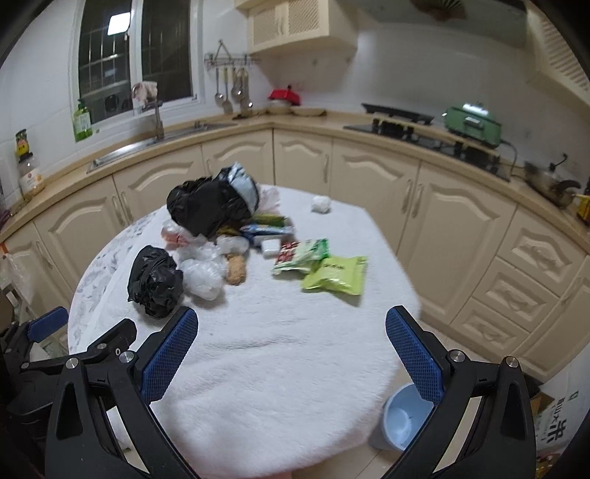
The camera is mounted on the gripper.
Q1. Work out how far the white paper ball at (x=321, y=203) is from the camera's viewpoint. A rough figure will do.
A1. Around 17in.

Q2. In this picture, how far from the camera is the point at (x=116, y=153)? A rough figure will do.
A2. I'd say 33in.

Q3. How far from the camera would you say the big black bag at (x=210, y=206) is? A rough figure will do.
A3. It's about 11in away.

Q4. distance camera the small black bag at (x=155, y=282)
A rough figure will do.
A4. Somewhere near 8in.

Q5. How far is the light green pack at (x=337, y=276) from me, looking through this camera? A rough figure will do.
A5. Close to 11in.

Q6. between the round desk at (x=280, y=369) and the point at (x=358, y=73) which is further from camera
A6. The point at (x=358, y=73) is further away.

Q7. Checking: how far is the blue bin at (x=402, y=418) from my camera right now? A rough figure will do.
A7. 23in.

